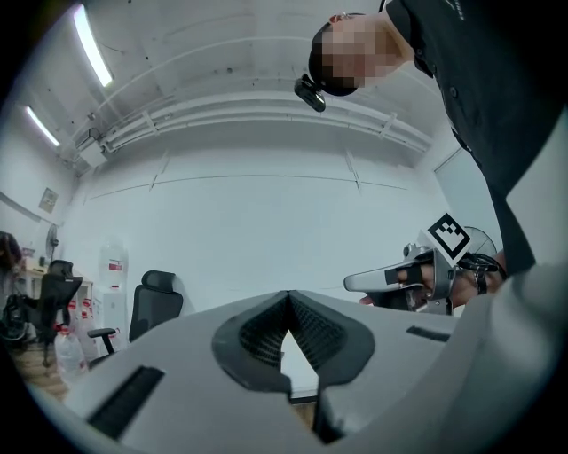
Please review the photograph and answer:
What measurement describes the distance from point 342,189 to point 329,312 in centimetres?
147.3

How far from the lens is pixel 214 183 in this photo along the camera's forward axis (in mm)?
1290

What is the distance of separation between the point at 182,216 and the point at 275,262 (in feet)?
3.385

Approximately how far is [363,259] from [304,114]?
62.62 inches

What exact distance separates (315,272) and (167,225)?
1.509 m

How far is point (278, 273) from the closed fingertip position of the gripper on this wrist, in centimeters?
99.2

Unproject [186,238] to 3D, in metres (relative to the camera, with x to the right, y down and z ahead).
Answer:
(-0.917, 0.120, 1.090)

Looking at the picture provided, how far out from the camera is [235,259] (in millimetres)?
1059

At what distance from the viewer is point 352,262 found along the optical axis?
1091mm

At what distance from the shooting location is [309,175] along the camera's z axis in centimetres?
138.3

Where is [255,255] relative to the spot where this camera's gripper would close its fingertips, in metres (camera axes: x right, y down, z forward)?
(-0.253, 0.200, 0.969)

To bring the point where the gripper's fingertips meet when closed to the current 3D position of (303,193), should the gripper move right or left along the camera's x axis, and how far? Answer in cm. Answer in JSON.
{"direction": "right", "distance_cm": 17.3}

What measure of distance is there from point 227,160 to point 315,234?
127.7 centimetres

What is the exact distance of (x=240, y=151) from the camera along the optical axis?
146.6 cm

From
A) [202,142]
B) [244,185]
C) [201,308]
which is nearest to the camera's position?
[201,308]

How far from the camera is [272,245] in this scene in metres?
1.116

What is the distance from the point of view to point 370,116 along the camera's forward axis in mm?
1134

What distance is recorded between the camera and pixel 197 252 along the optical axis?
105.5cm

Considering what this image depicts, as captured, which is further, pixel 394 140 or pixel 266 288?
pixel 394 140

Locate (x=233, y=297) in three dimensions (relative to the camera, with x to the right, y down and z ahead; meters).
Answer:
(-0.406, 0.579, 0.957)

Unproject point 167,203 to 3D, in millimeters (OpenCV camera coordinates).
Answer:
(-1299, -242, 1194)

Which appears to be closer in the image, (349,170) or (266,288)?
(266,288)

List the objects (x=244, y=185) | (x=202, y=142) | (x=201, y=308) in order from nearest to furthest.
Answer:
(x=201, y=308) → (x=244, y=185) → (x=202, y=142)

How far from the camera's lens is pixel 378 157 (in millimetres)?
1591

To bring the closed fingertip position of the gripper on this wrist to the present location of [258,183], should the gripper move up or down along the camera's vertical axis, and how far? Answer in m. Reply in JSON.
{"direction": "up", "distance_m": 0.474}

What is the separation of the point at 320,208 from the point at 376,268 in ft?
2.561
